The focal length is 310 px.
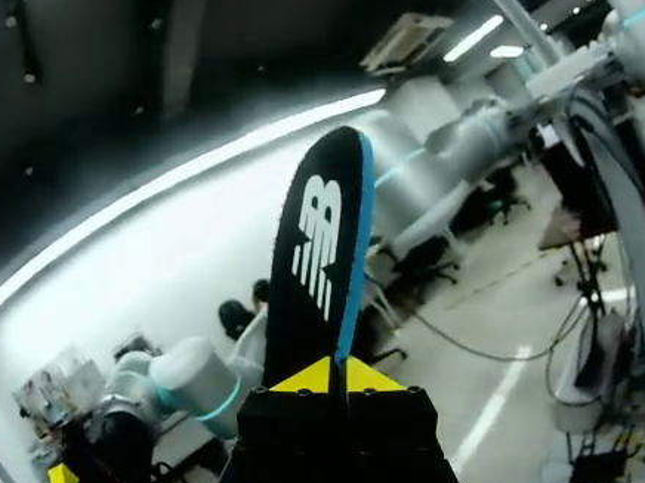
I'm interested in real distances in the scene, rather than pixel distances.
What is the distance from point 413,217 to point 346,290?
27.3 cm

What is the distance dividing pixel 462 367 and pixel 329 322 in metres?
2.003

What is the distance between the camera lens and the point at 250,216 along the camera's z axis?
3347 mm

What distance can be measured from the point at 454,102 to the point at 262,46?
3497 mm

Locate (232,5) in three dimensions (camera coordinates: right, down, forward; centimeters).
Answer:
(-83.2, -208.4, 210.0)

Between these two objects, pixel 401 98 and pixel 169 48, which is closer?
pixel 169 48

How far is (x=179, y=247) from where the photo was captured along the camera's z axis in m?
2.945

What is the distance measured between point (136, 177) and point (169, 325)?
1432mm

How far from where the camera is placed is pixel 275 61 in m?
3.317

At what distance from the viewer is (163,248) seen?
2.871 m

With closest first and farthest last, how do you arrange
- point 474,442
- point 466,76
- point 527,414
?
point 527,414 → point 474,442 → point 466,76

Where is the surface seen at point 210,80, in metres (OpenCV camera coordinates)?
(-1.283, -1.804, 3.028)

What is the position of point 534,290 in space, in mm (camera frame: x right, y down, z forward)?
(1555, 365, 1899)

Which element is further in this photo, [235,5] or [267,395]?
[235,5]

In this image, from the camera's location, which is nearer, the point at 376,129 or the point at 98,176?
the point at 376,129

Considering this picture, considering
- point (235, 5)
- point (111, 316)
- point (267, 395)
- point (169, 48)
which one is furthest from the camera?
point (111, 316)

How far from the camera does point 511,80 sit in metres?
5.317

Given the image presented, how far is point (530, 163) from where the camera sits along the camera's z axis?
177.03 inches

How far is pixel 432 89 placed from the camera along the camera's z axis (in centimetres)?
460.6

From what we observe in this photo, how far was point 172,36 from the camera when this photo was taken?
1663 millimetres

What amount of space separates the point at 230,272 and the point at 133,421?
290.3cm

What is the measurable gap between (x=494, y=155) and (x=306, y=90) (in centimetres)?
353.1

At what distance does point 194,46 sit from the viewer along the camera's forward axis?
190.8cm
